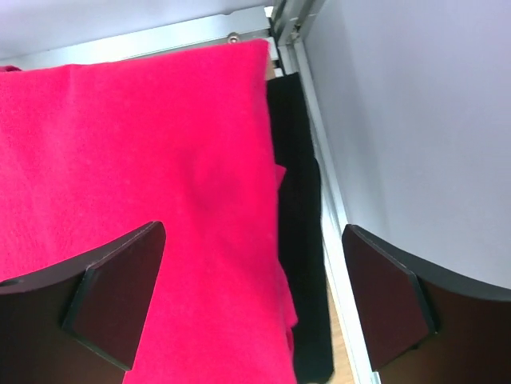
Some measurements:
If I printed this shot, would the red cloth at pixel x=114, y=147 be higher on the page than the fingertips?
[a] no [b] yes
b
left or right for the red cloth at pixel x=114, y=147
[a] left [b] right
a
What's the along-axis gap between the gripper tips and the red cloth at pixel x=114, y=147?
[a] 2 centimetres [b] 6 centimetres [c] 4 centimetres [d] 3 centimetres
c
